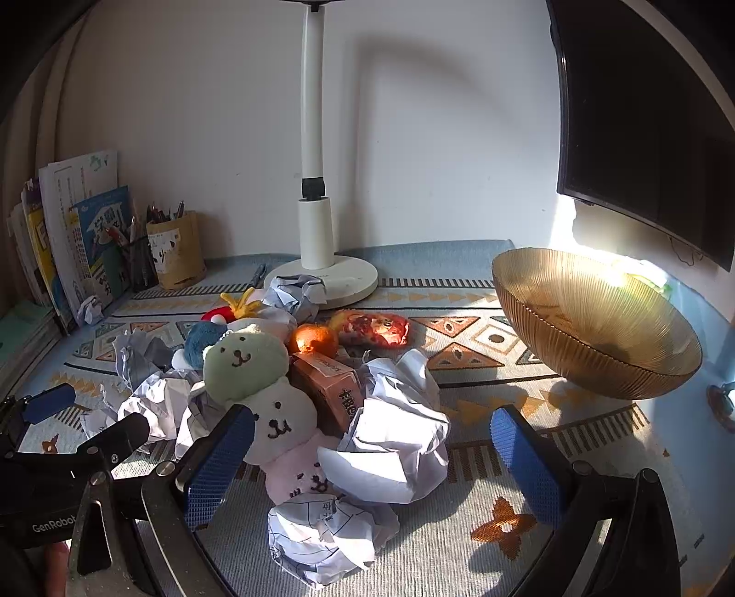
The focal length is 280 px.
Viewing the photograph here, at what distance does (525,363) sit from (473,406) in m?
0.087

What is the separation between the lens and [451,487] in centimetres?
15.0

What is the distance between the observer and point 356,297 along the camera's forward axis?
0.336 m

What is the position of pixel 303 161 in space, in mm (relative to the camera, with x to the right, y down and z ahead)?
(-90, -220, 326)

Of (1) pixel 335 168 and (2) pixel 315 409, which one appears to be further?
(1) pixel 335 168

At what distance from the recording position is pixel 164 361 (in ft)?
0.680

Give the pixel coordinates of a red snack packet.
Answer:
(375, 329)

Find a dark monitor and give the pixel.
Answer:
(653, 115)

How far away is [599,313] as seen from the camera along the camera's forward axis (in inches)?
11.64

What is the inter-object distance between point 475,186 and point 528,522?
0.458 metres

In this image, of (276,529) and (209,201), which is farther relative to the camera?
(209,201)

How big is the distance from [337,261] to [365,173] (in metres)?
0.148

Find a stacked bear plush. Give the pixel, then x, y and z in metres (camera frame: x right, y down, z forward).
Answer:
[257,391], at (-0.061, 0.035, 0.142)

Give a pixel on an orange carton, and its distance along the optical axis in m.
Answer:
(329,386), 0.156 m

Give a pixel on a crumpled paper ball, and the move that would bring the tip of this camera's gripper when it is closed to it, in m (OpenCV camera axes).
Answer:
[395,441], offset (0.009, 0.012, -0.018)

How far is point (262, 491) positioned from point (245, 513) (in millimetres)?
19

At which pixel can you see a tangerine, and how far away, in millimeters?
[315,340], 206 millimeters

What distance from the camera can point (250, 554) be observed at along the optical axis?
0.355 ft

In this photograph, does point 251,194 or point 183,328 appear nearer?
point 183,328

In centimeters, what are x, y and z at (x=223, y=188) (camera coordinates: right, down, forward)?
(-25.5, -23.8, 39.9)

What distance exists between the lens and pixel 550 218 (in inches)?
16.77

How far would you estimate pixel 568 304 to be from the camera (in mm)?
321

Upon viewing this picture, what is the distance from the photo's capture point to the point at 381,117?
348 mm
